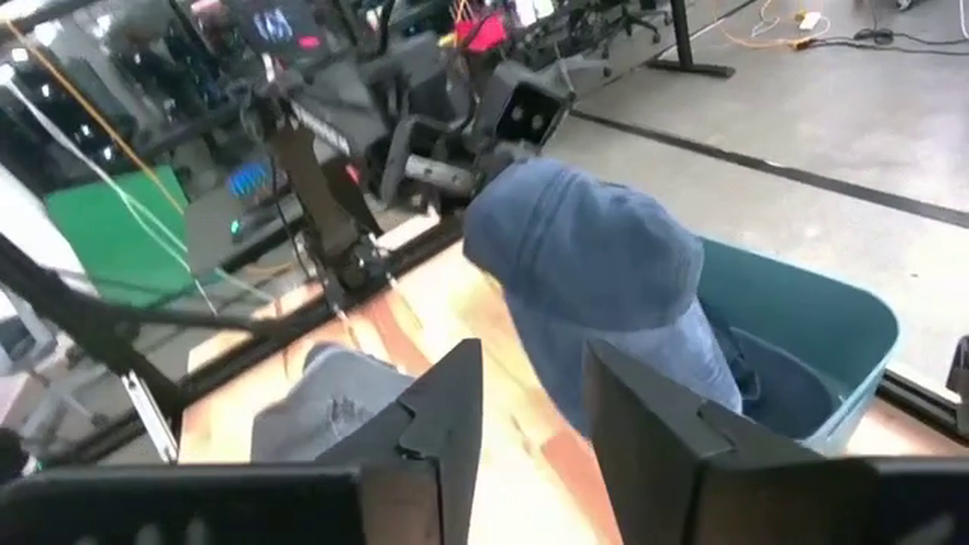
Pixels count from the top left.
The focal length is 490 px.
Tell me the gap between the fingertips and the teal bin seen at (818,324).
A) 686 millimetres
B) 448 millimetres
C) 1051 millimetres
D) 1609 millimetres
Answer: B) 448 millimetres
